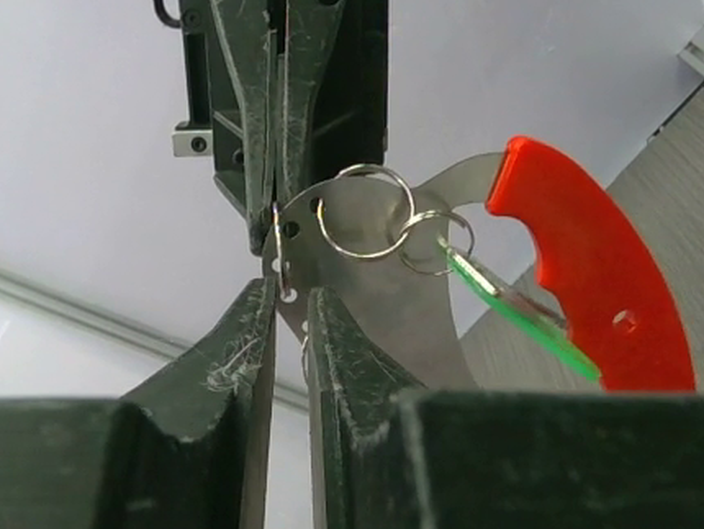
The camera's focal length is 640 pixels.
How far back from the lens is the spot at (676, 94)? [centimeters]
The range from the camera to the spot at (676, 94) is 76.2 cm.
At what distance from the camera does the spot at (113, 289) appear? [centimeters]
The spot at (113, 289) has a depth from the camera of 92.6 cm.
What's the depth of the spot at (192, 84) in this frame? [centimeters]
The spot at (192, 84) lies at roughly 22.3 cm from the camera.
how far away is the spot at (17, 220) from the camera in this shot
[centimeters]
The spot at (17, 220) sits 84.5 cm from the camera.
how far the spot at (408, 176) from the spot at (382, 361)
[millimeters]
The spot at (408, 176) and the spot at (382, 361) are 738 mm apart.
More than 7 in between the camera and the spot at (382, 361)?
No.
